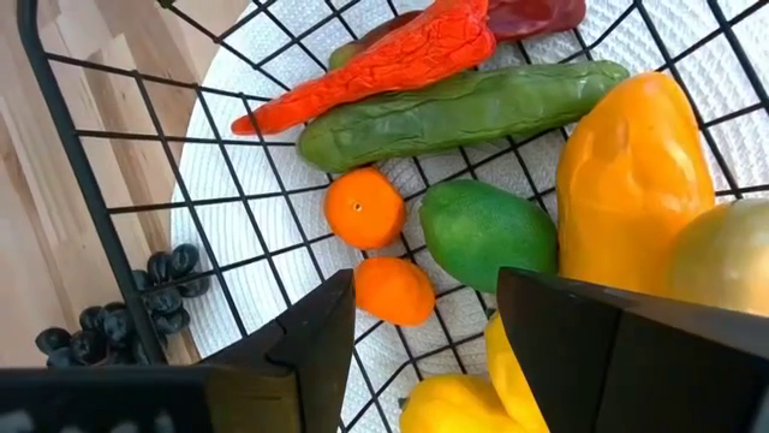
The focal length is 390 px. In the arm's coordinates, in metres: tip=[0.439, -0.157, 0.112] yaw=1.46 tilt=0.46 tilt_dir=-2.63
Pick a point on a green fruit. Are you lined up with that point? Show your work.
Green fruit: at (489, 232)
Going straight down, the gripper lands at: (457, 260)
Gap right in the picture ≈ 0.014 m
Gap up in the picture ≈ 0.013 m
Picture right, in the arm's axes = (cos(yaw), sin(yaw)) = (cos(1.46), sin(1.46)) = (0.111, 0.994)
Picture up, in the arm's axes = (-sin(yaw), cos(yaw)) = (-0.994, 0.111)
Move = gap right · picture right + gap up · picture up = 0.014 · (0.111, 0.994) + 0.013 · (-0.994, 0.111) = (-0.011, 0.015) m
Goal = tip + move = (0.439, -0.157) + (-0.011, 0.015) = (0.428, -0.142) m
Length of the move = √((-0.011)² + 0.015²) = 0.019 m
Lined up (within 0.02 m)? 0.019 < 0.02, so yes
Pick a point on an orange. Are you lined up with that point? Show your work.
Orange: at (364, 206)
Going straight down, the gripper lands at: (457, 260)
Gap right in the picture ≈ -0.046 m
Gap up in the picture ≈ 0.025 m
Picture right, in the arm's axes = (cos(yaw), sin(yaw)) = (cos(1.46), sin(1.46)) = (0.111, 0.994)
Picture up, in the arm's axes = (-sin(yaw), cos(yaw)) = (-0.994, 0.111)
Move = gap right · picture right + gap up · picture up = -0.046 · (0.111, 0.994) + 0.025 · (-0.994, 0.111) = (-0.030, -0.043) m
Goal = tip + move = (0.439, -0.157) + (-0.030, -0.043) = (0.409, -0.200) m
Length of the move = √((-0.030)² + (-0.043)²) = 0.052 m
Lined up (within 0.02 m)? 0.052 ≥ 0.02, so no
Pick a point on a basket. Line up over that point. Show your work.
Basket: at (749, 76)
Going straight down, the gripper lands at: (457, 260)
Gap right in the picture ≈ 0.102 m
Gap up in the picture ≈ 0.068 m
Picture right, in the arm's axes = (cos(yaw), sin(yaw)) = (cos(1.46), sin(1.46)) = (0.111, 0.994)
Picture up, in the arm's axes = (-sin(yaw), cos(yaw)) = (-0.994, 0.111)
Move = gap right · picture right + gap up · picture up = 0.102 · (0.111, 0.994) + 0.068 · (-0.994, 0.111) = (-0.056, 0.109) m
Goal = tip + move = (0.439, -0.157) + (-0.056, 0.109) = (0.383, -0.048) m
Length of the move = √((-0.056)² + 0.109²) = 0.123 m
Lined up to begin with (within 0.02 m)? 0.123 ≥ 0.02, so no
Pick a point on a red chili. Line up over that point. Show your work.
Red chili: at (441, 43)
Going straight down, the gripper lands at: (457, 260)
Gap right in the picture ≈ -0.004 m
Gap up in the picture ≈ 0.088 m
Picture right, in the arm's axes = (cos(yaw), sin(yaw)) = (cos(1.46), sin(1.46)) = (0.111, 0.994)
Picture up, in the arm's axes = (-sin(yaw), cos(yaw)) = (-0.994, 0.111)
Move = gap right · picture right + gap up · picture up = -0.004 · (0.111, 0.994) + 0.088 · (-0.994, 0.111) = (-0.088, 0.006) m
Goal = tip + move = (0.439, -0.157) + (-0.088, 0.006) = (0.351, -0.151) m
Length of the move = √((-0.088)² + 0.006²) = 0.088 m
Lined up to begin with (within 0.02 m)? 0.088 ≥ 0.02, so no
